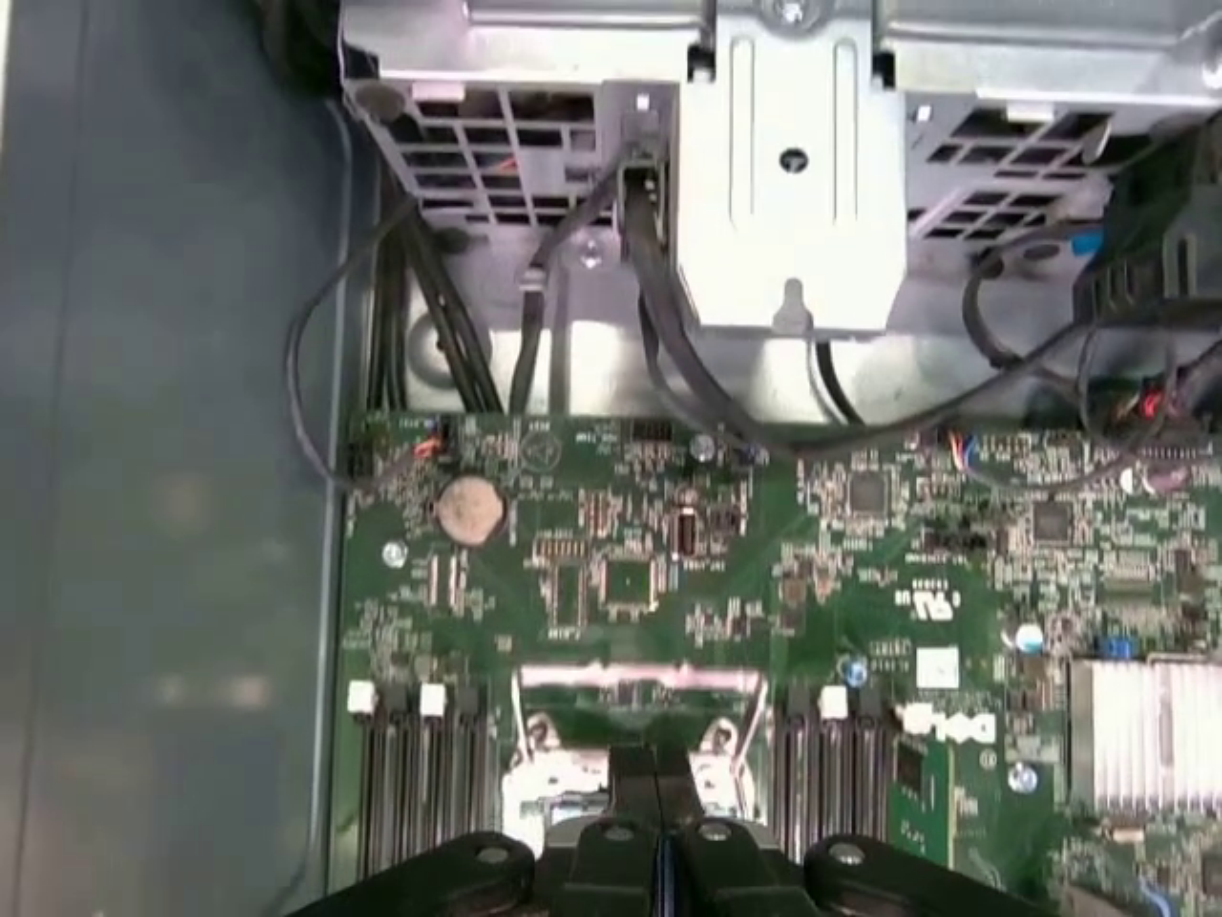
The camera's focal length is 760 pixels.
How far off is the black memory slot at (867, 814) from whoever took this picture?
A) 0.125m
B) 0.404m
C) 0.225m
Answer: C) 0.225m
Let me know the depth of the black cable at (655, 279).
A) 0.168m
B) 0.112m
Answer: A) 0.168m
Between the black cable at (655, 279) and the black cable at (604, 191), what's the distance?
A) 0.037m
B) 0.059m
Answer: B) 0.059m
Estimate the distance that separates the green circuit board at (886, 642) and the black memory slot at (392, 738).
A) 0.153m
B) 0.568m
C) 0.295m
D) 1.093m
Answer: A) 0.153m
